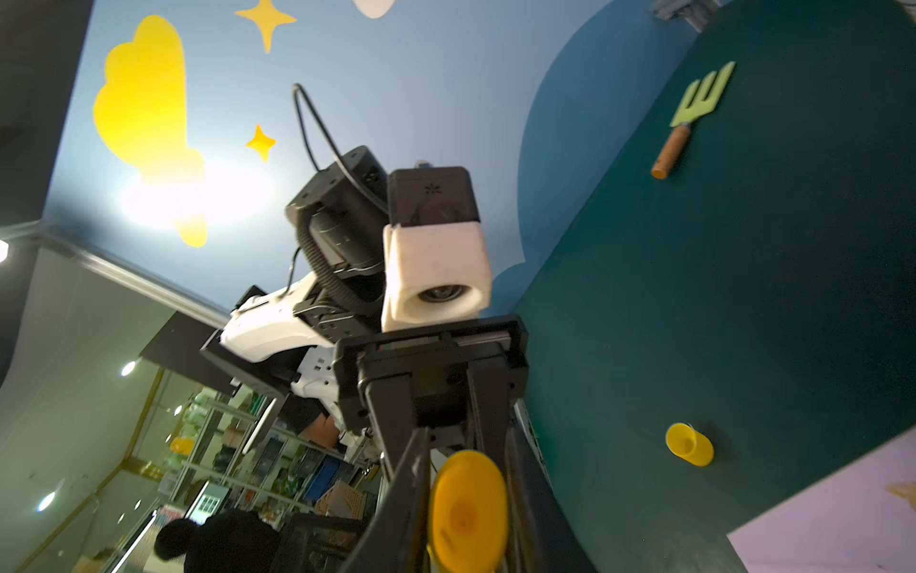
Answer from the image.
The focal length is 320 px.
What's the distance from the claw tips to the yellow cap in cm? Leave out the unit. 1.5
